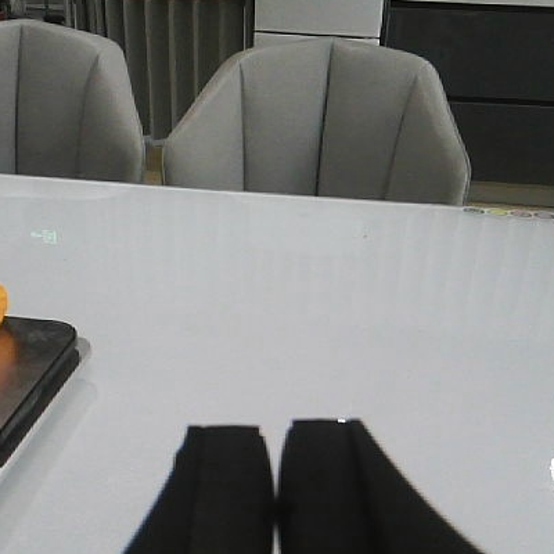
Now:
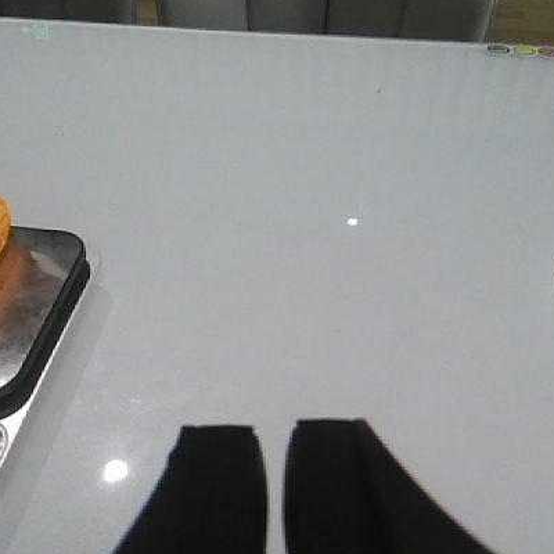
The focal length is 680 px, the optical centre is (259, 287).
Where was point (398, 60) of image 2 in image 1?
[381, 215]
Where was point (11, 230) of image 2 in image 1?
[6, 318]
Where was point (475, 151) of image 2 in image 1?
[457, 285]
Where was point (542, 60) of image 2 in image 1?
[513, 220]
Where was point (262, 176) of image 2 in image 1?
[253, 297]
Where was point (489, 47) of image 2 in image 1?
[465, 209]
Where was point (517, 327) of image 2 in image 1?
[509, 429]
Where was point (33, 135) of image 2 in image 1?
[36, 258]
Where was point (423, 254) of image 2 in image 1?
[410, 363]
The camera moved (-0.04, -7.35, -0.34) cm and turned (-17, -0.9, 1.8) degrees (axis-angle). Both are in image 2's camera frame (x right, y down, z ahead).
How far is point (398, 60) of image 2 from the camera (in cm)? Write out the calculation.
Same point in image 1: (381, 215)
Lens distortion: small
Corrected for the turn = (381, 215) rotated by (17, 0.9, -1.8) degrees = (397, -7)
Shift in y = -7 - 60 = -67 px
Pixels from centre = -7 - 287 = -294 px
Depth = (focal length · move down - pixels from centre · move ahead) / shift = (680 · (-7.35) - (-294) · (-0.34)) / (-67) = (-4998 - 99.96) / (-67) = -5097.96 / (-67) = 76.1 cm
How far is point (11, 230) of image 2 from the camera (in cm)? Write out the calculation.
Same point in image 1: (6, 318)
Lens distortion: small
Corrected for the turn = (6, 318) rotated by (17, 0.9, -1.8) degrees = (9, 121)
Shift in y = 121 - 230 = -109 px
Pixels from centre = 121 - 287 = -166 px
Depth = (focal length · move down - pixels from centre · move ahead) / shift = (680 · (-7.35) - (-166) · (-0.34)) / (-109) = (-4998 - 56.44) / (-109) = -5054.44 / (-109) = 46.4 cm
